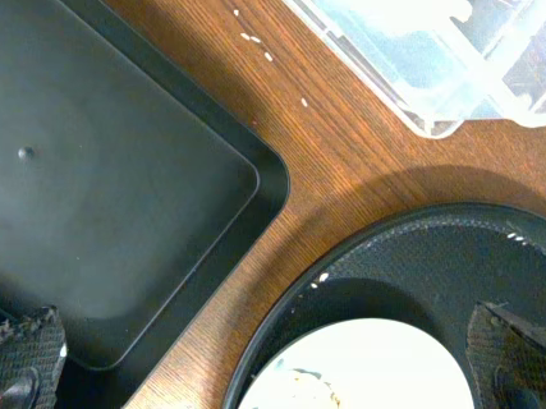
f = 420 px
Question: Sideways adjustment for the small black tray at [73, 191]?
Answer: My estimate is 0.120 metres left.

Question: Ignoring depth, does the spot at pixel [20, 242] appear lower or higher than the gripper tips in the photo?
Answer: In the photo, the spot at pixel [20, 242] appears higher than the gripper tips.

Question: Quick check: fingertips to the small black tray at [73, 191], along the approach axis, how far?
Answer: That'd be 0.153 metres.

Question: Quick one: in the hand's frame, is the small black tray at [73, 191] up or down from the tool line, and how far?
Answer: You'd move 0.046 metres down.

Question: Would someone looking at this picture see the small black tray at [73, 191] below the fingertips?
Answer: No.

